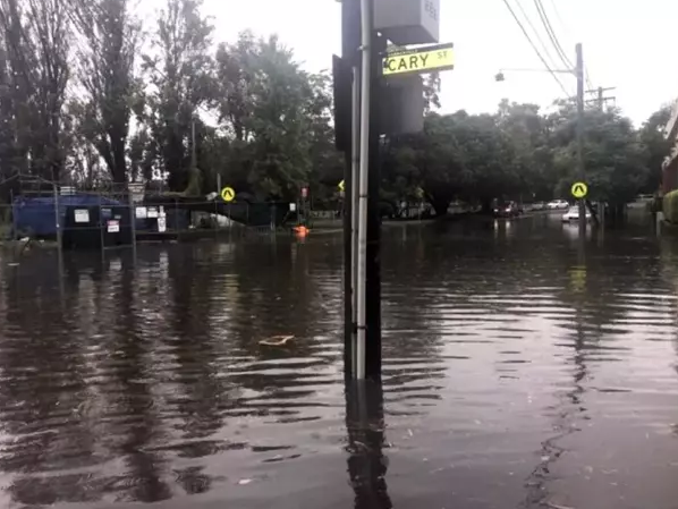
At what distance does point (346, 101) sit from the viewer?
578 cm

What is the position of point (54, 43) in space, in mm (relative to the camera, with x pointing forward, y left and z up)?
(6436, 2507, 1861)

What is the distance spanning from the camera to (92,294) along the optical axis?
44.9 feet

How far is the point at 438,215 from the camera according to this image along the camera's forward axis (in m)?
69.1

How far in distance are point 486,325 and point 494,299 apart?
2524mm

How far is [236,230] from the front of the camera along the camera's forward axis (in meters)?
39.5

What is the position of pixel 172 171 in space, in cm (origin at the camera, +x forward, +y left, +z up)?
(4634, 1057, 527)

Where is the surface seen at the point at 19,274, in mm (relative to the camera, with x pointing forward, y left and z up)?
(17710, 7763, -497)

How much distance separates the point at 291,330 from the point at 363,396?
3627 mm

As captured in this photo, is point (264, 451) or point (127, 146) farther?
point (127, 146)

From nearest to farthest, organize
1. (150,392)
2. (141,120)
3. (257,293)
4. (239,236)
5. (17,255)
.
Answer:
(150,392)
(257,293)
(17,255)
(239,236)
(141,120)

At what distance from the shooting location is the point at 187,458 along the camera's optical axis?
4.82 metres

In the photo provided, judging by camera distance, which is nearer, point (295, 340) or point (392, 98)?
point (392, 98)

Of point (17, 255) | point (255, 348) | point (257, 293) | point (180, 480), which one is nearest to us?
point (180, 480)

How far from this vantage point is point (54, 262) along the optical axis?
2117 centimetres

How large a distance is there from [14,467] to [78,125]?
132 feet

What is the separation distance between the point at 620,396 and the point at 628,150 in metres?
41.5

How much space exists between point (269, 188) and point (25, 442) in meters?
35.7

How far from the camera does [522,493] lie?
4.13 metres

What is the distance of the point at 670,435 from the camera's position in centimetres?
511

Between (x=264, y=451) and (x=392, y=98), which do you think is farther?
(x=392, y=98)

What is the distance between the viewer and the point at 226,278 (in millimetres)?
16224

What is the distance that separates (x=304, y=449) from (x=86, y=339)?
203 inches
